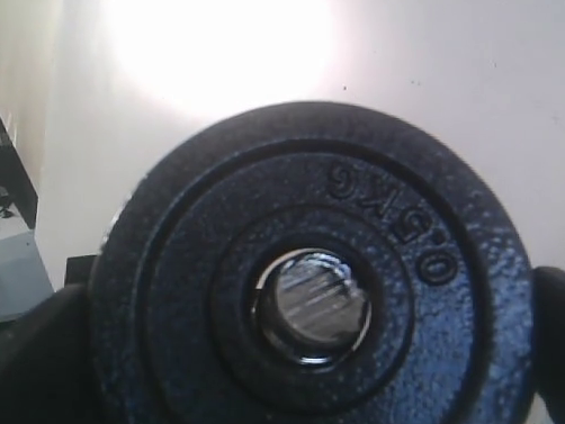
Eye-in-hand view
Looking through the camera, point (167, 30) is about 508 millimetres away.
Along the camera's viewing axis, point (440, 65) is 246 millimetres out.
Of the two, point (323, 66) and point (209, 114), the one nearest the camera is point (323, 66).
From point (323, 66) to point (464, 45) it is 98 millimetres.
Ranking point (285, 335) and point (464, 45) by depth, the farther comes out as point (464, 45).
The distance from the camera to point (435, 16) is 251 millimetres.
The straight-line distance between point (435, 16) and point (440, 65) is 25 millimetres.
